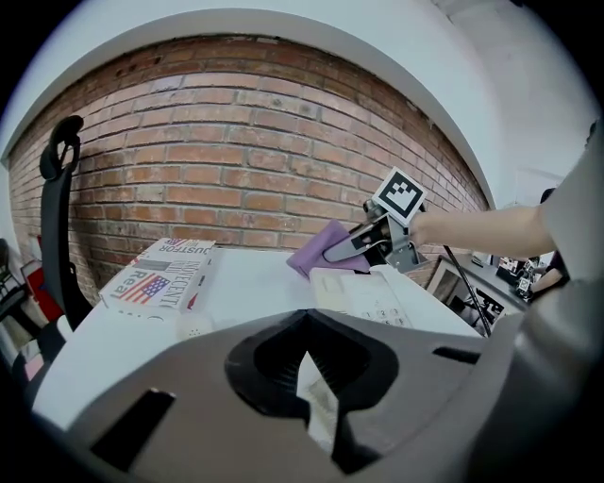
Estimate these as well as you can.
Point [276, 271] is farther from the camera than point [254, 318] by 14.7 cm.
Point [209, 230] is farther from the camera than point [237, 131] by 7.3 cm.
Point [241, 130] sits 31.5 cm from the camera.
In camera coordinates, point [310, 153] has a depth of 38.7 cm.
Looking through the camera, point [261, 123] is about 32.2 cm away.
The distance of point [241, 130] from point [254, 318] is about 45.2 cm.
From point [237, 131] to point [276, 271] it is 39.7 cm.
